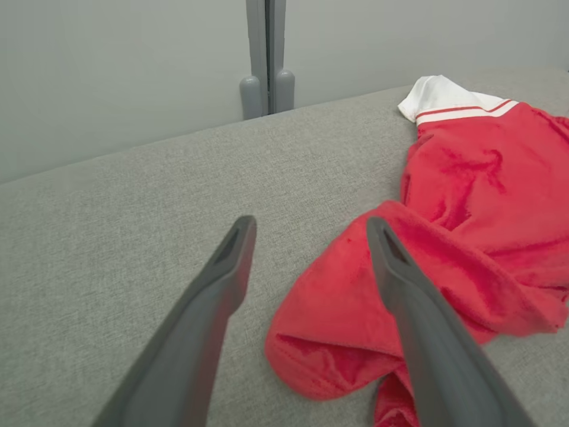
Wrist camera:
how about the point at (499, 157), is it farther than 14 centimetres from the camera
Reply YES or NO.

YES

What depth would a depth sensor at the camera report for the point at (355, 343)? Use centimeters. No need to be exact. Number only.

14

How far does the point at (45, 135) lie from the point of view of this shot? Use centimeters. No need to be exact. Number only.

50

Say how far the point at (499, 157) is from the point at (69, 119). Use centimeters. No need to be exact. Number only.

61

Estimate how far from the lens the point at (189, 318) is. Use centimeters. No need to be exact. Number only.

7

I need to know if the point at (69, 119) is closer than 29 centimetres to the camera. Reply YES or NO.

NO

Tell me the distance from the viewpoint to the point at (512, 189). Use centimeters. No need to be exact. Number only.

24

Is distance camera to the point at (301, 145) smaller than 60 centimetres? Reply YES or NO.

YES

